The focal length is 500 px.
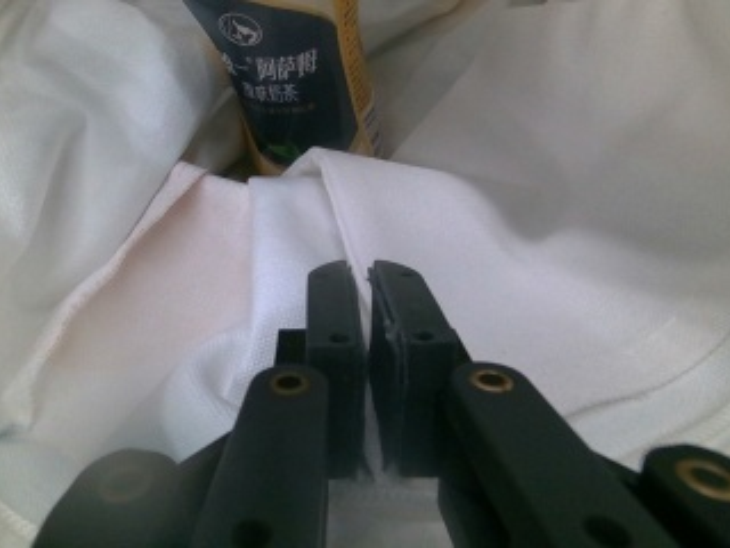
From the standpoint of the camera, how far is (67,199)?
0.545 ft

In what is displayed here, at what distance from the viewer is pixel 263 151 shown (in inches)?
7.70

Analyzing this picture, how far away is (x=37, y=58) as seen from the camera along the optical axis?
16.6 cm

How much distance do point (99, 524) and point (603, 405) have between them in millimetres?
140

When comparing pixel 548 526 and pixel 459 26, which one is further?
pixel 459 26

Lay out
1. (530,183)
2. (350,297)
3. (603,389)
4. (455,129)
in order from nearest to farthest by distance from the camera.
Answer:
1. (350,297)
2. (603,389)
3. (530,183)
4. (455,129)

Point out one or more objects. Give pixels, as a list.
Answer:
- white cloth (576, 229)

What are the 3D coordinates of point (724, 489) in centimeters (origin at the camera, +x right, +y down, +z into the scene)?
(3.9, 2.4, 5.9)

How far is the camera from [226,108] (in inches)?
7.82

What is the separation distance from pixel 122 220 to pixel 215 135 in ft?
0.182

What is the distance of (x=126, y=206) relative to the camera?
0.170 m

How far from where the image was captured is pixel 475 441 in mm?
64

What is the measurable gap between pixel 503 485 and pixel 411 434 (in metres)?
0.025

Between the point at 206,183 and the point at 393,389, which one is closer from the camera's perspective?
the point at 393,389

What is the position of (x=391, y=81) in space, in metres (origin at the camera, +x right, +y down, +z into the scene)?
(0.012, -0.094, 0.244)

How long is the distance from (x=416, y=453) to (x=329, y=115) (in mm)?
131

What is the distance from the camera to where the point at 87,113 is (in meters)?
0.170

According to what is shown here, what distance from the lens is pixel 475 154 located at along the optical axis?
0.702ft
